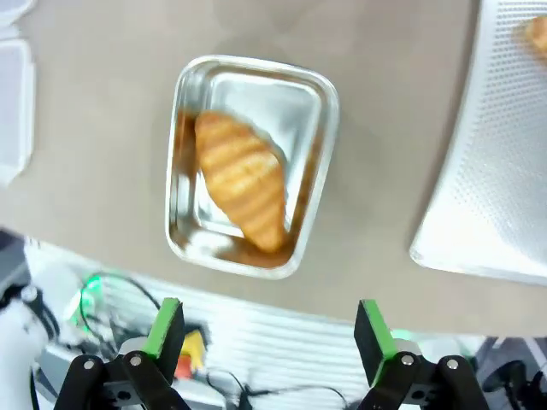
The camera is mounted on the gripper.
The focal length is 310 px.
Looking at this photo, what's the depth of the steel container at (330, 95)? 21.0 cm
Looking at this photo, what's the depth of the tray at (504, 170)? 27.1 cm
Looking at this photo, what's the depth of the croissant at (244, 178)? 26.2 cm
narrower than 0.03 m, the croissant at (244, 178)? no
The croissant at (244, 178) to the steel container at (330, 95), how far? 10.0 cm
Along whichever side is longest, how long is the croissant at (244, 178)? 12.8 cm
